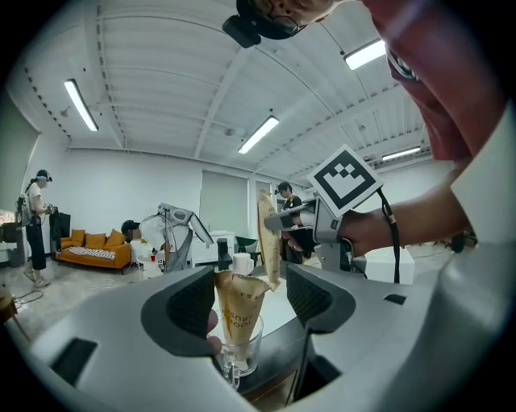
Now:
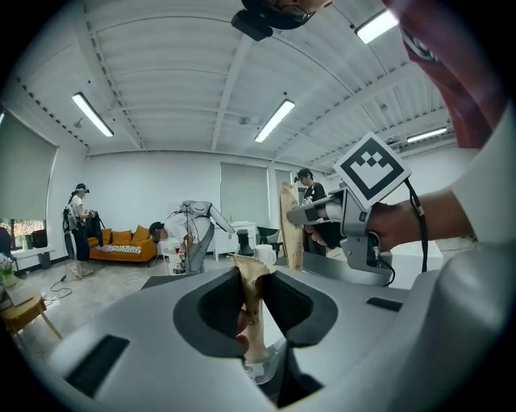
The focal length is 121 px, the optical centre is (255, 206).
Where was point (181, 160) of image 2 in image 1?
[162, 164]
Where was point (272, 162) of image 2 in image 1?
[253, 173]
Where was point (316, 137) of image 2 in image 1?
[296, 152]
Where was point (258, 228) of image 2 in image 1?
[236, 237]
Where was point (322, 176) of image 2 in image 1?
[300, 189]
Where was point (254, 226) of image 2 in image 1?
[232, 236]
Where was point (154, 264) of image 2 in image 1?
[128, 271]
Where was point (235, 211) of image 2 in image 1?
[214, 220]
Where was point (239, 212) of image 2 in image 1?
[218, 221]
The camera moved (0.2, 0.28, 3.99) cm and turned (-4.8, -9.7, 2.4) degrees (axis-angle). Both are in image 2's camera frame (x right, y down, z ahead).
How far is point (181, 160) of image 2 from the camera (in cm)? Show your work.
Same point in image 1: (162, 164)
Lens distortion: too large to triangulate
Estimated depth ≈ 270.0 cm
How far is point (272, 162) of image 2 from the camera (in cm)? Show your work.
Same point in image 1: (253, 173)
Lens distortion: small
With the camera's turn undone = (253, 173) rotated by (4.8, 9.7, -2.4) degrees = (272, 161)
Parallax in y = 161 - 162 = -1 px, too small to triangulate
Estimated depth ≈ 380.0 cm
